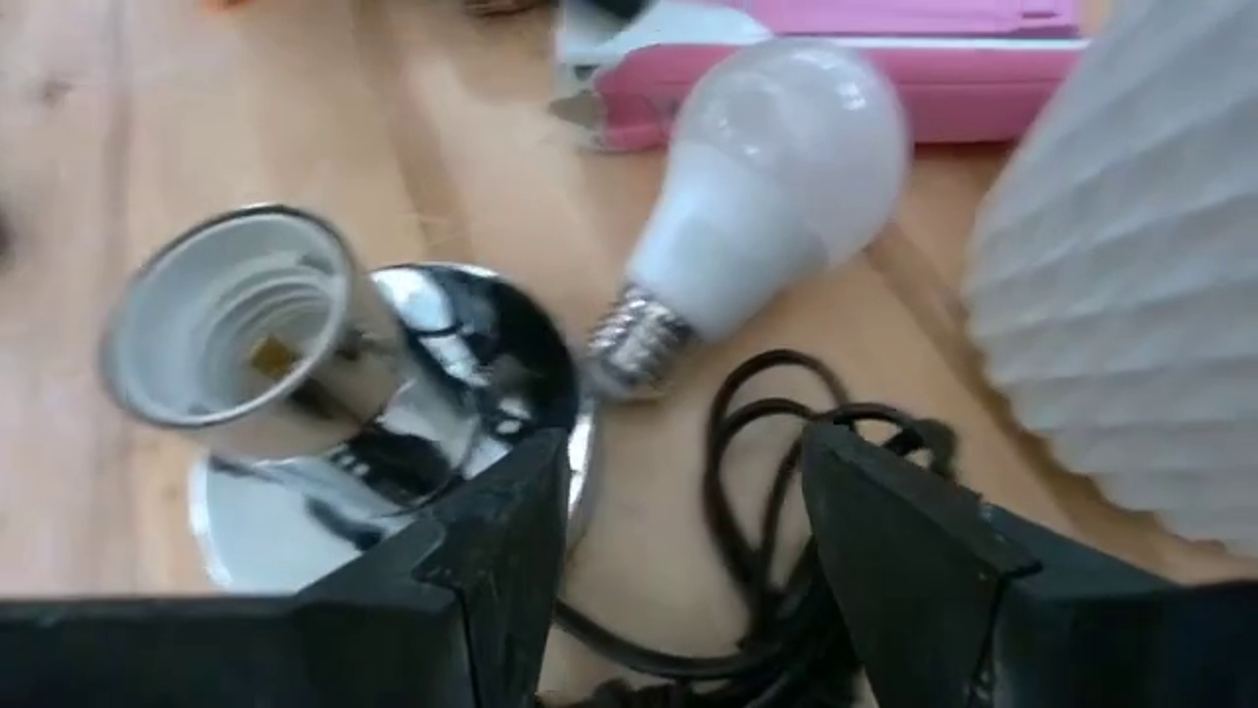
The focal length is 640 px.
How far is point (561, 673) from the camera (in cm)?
14.3
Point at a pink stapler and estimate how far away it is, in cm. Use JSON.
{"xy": [975, 56], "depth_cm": 17.1}
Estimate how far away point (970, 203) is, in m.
0.188
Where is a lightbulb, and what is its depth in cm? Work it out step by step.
Position in the image: (789, 150)
Endpoints: (660, 195), (832, 263)
Apparent span = √((832 − 660)² + (263 − 195)²) = 185 px
Actual span ≈ 4.4 cm
Distance = focal length × actual span / apparent span = 640 × 4.4 / 185 = 15.2 cm
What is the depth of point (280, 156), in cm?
22.4
